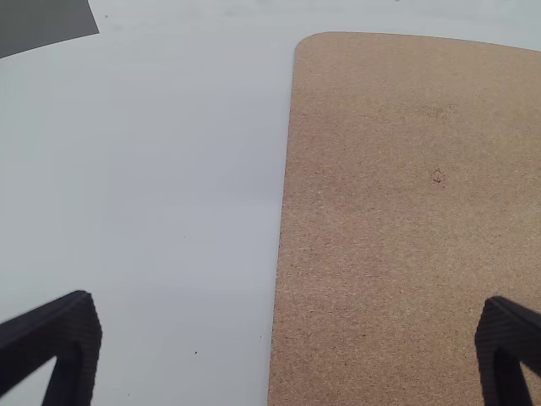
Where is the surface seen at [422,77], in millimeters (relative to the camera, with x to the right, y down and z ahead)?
(124, -128, 414)

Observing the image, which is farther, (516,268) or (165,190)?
(165,190)

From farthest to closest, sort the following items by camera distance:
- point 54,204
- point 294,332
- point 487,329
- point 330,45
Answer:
point 330,45 > point 54,204 > point 294,332 > point 487,329

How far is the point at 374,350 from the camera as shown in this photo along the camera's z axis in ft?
0.937

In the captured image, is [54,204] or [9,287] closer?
[9,287]

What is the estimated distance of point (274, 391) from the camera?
10.87 inches

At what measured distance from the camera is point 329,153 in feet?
1.220

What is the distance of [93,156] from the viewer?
1.282 ft

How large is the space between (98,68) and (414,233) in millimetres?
376

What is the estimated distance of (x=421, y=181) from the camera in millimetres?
352

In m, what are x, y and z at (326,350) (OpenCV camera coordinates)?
(0.023, 0.089, 0.288)

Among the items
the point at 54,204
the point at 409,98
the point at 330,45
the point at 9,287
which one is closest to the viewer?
the point at 9,287

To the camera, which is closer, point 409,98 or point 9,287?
point 9,287

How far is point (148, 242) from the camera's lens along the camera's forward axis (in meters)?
0.340

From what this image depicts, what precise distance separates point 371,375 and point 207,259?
141mm

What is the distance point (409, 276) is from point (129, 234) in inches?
8.33

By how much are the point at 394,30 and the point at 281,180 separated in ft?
0.746

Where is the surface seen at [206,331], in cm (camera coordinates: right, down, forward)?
(-5.7, 8.1, 30.2)

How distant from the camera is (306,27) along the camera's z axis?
46.4 cm

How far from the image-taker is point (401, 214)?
1.107 ft

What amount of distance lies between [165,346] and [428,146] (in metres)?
0.257

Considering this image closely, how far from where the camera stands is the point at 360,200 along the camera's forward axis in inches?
13.63
